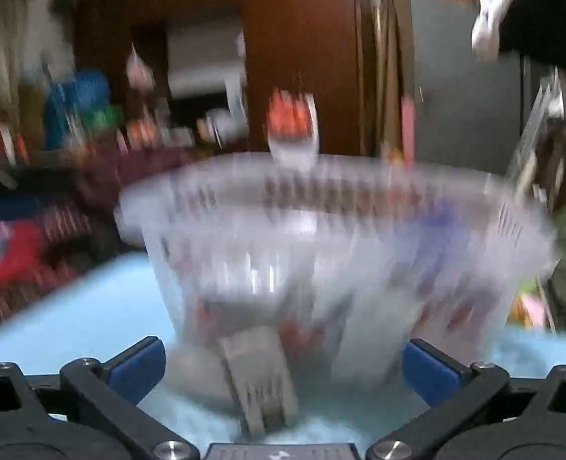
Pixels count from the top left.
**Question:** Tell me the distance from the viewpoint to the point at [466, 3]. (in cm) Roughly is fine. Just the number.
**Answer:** 197

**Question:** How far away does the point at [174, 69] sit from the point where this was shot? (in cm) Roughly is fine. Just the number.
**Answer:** 317

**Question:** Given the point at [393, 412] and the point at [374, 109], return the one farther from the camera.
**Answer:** point at [374, 109]

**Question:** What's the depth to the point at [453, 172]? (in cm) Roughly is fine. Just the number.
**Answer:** 237

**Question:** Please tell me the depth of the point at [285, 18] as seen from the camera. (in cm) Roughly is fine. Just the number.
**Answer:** 220

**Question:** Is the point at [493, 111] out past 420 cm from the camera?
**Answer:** No

